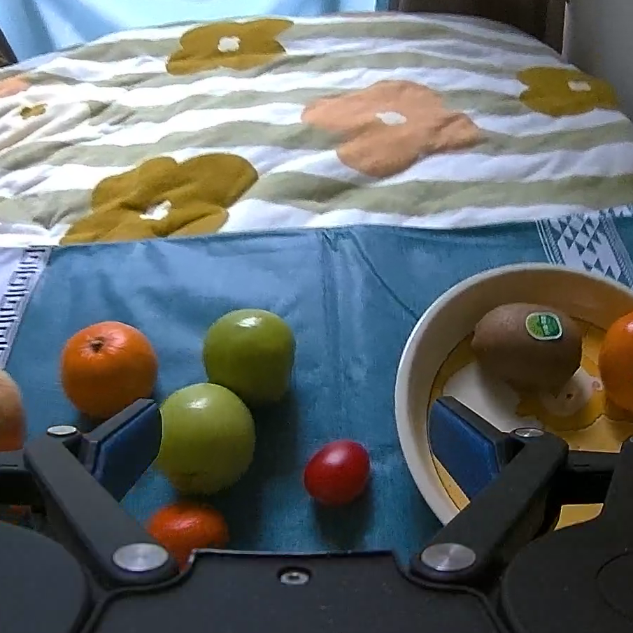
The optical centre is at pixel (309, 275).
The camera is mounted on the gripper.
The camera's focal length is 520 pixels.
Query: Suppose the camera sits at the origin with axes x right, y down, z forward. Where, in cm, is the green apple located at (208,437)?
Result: (-4.0, 6.9, 23.4)
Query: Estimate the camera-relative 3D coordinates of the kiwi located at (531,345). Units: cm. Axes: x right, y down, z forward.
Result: (12.6, 3.0, 25.7)
